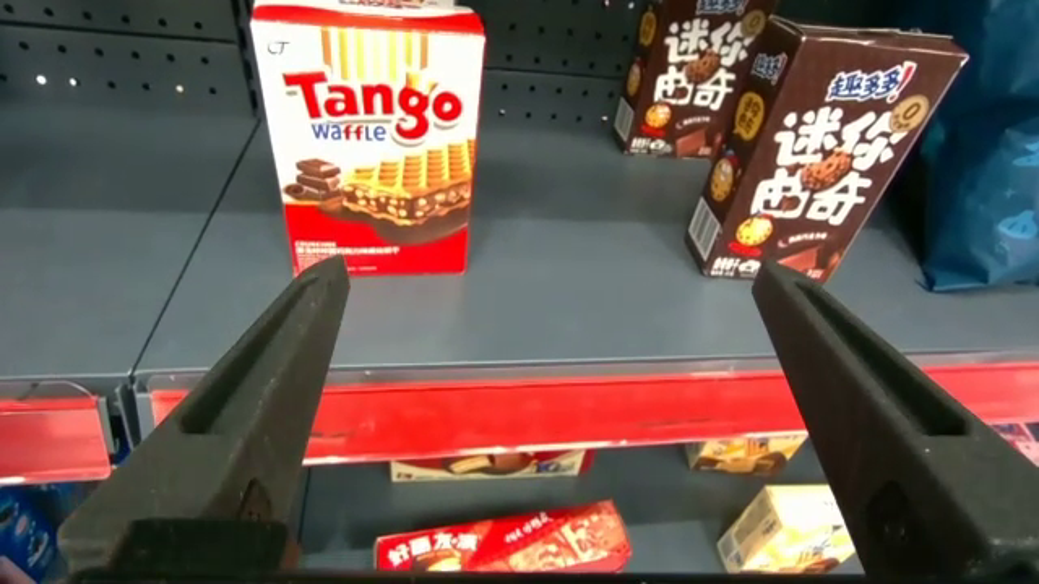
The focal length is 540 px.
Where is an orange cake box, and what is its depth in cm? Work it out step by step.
Pixel: (369, 65)
Opposite edges: (270, 137), (476, 137)
Size in pixels = 476 - 270 = 206 px
Actual size: about 9.6 cm
Depth = focal length * actual size / size in pixels = 540 * 9.6 / 206 = 25.2 cm
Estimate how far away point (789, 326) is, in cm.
10.9
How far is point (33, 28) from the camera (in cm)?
39.3
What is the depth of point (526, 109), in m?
0.491
